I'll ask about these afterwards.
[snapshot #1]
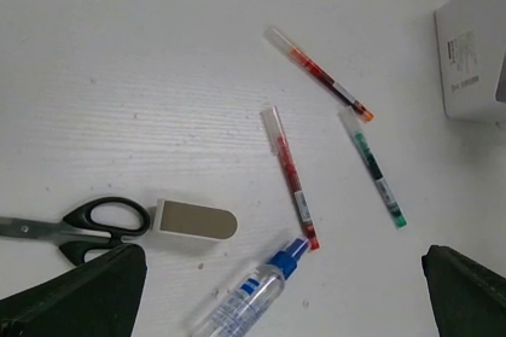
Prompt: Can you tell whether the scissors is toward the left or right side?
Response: left

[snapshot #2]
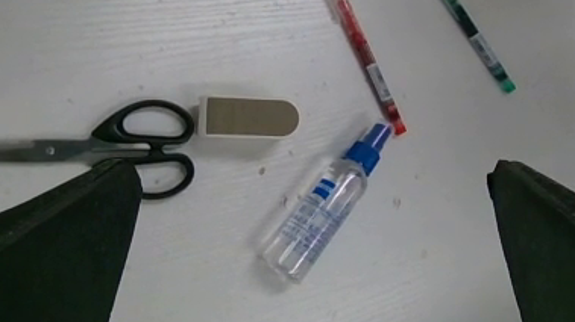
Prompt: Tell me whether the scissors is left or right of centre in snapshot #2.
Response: left

